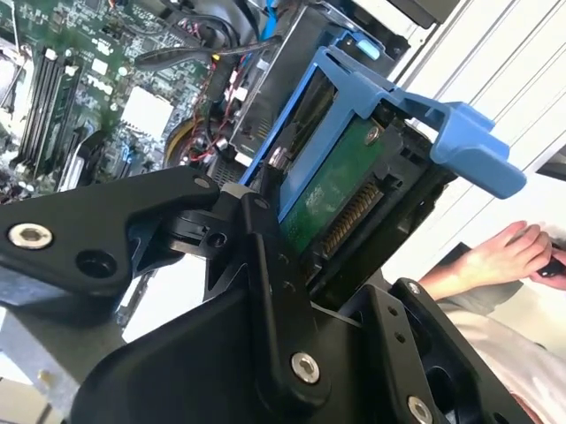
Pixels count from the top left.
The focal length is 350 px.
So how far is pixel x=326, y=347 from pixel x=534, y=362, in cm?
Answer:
90.3 centimeters
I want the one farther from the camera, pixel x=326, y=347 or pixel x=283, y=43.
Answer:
pixel x=283, y=43
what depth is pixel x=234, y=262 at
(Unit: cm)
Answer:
10.3 centimeters
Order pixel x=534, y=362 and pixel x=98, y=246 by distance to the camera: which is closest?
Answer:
pixel x=98, y=246
